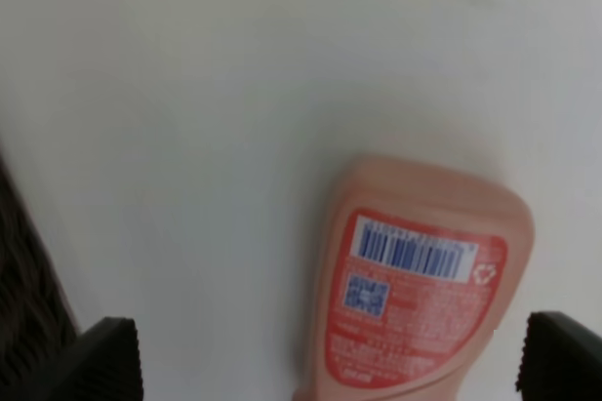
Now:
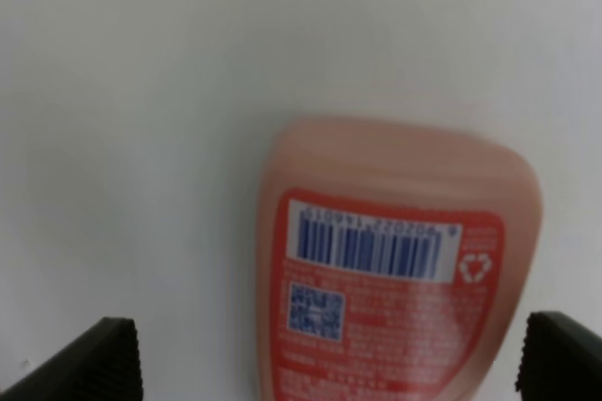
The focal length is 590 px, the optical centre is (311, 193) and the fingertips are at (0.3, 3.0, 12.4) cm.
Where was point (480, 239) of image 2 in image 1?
[490, 255]
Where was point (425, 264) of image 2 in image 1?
[450, 269]
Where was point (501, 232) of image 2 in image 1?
[505, 251]
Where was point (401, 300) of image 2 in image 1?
[429, 292]
